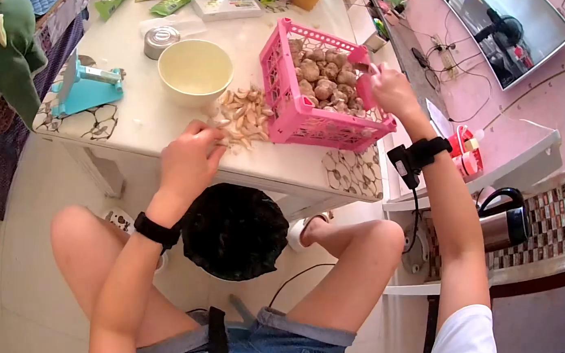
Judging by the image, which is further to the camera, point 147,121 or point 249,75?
point 249,75

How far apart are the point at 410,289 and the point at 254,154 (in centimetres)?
108.5

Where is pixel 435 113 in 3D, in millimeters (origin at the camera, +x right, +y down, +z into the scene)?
(861, -347, 1182)

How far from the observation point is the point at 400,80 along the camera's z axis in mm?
341

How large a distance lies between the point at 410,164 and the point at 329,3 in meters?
0.770

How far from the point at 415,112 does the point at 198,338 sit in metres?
0.489

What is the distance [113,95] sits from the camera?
316mm

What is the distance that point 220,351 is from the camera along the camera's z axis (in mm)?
323

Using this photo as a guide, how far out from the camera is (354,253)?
20.10 inches

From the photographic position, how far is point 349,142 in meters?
0.492

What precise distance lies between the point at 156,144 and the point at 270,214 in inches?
14.02

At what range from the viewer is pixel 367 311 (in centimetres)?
44.4

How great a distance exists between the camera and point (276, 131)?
415mm

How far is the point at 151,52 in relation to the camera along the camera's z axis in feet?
1.189

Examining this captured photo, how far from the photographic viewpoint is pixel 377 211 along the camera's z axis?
1.225 m

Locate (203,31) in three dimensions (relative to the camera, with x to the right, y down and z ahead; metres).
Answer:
(-0.162, -0.308, 0.446)

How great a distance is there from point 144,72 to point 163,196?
0.245 m

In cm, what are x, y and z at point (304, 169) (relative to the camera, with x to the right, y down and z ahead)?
(3.9, -1.3, 44.6)

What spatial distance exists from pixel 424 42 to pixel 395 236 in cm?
190.0
